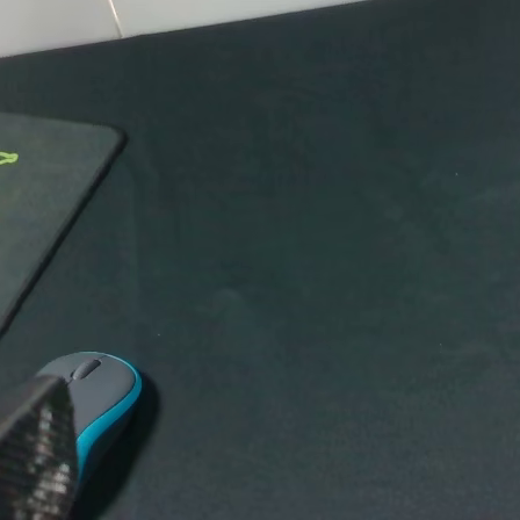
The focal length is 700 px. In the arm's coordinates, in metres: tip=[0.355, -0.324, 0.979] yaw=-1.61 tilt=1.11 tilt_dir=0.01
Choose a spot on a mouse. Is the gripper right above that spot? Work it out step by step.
Mouse: pixel (105, 385)
Where the gripper would land: below the image
Error right in the image ≈ -0.140 m
Error up in the image ≈ 0.138 m
Image right, in the arm's axes = (cos(yaw), sin(yaw)) = (cos(-1.61), sin(-1.61)) = (-0.039, -0.999)
Image up, in the arm's axes = (-sin(yaw), cos(yaw)) = (0.999, -0.039)
Move = error right × image right + error up × image up = -0.140 × (-0.039, -0.999) + 0.138 × (0.999, -0.039) = (0.143, 0.134) m
Goal = tip + move = (0.355, -0.324) + (0.143, 0.134) = (0.498, -0.190) m
Length of the move = √(0.143² + 0.134²) = 0.196 m
Lined up (within 0.02 m)? 0.196 ≥ 0.02, so no
